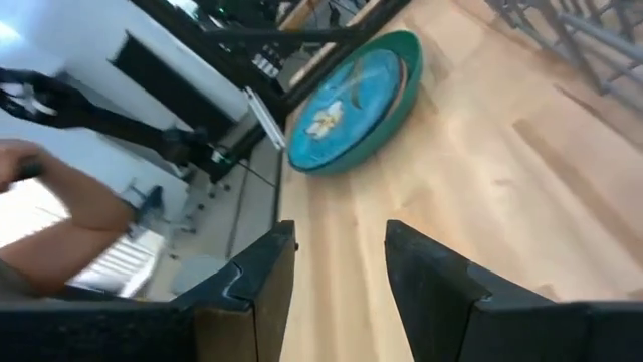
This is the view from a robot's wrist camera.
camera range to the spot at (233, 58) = 26 inches
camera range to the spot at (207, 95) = 147 inches
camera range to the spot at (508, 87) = 12 inches
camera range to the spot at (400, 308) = 4 inches
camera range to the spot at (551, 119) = 10 inches
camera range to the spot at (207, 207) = 147 inches
